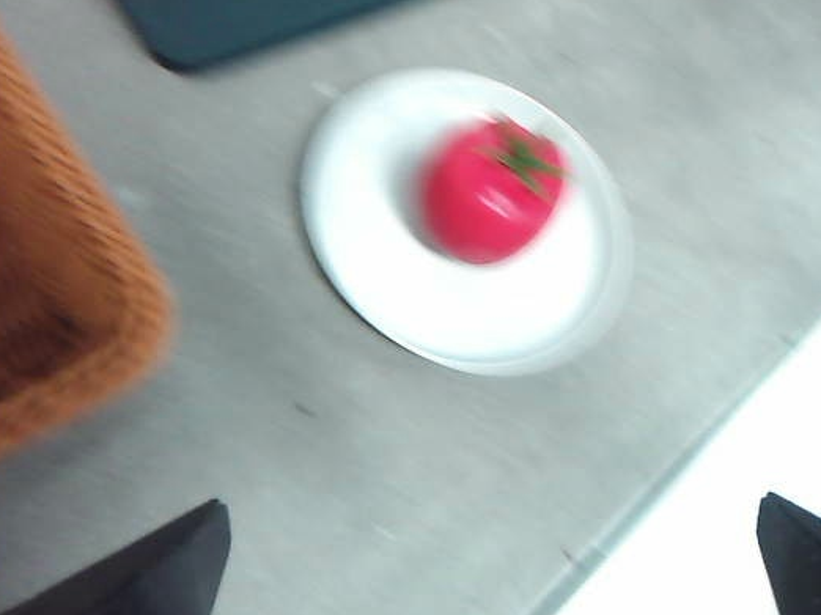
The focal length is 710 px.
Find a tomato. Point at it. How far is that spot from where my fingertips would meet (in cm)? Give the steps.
Where the fingertips would meet: at (501, 515), depth ≈ 12.3 cm
Tomato: at (488, 200), depth ≈ 36.7 cm
Ahead = object depth - fingertip depth = 36.7 - 12.3 = 24.4 cm
Right of the fingertips ≈ -0.5 cm
Down from the fingertips ≈ -10.3 cm
Distance = √(ahead² + right² + down²) = √(24.4² + (-0.5)² + (-10.3)²) = 26.5 cm
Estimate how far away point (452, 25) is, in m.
0.47
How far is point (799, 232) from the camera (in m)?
0.53
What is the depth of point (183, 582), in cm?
10.7
